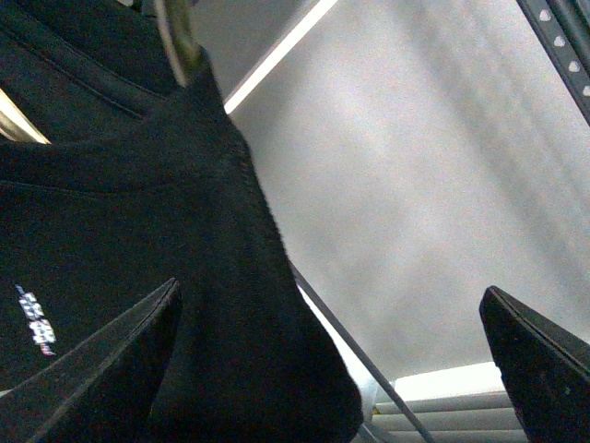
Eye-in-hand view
Operator: Which sits closer to the camera, the spot at (21, 417) or the spot at (154, 372), in this frame?
Robot: the spot at (21, 417)
Operator: How much distance separates the camera from the spot at (531, 377)? No need to be exact.
Robot: 8 cm, roughly.
Operator: what depth is the spot at (118, 377) at
No need to be exact.
Robot: The camera is 7 cm from the spot at (118, 377).
Operator: Estimate depth: the spot at (560, 424). No need to be exact.
Robot: I'd say 7 cm.
Operator: How far is the spot at (105, 404) to the spot at (560, 424)? No need to be exact.
Robot: Just about 9 cm.
Operator: Measure how far the spot at (21, 417) and the spot at (535, 365) are from each other. No need to be exact.
Robot: They're about 10 cm apart.
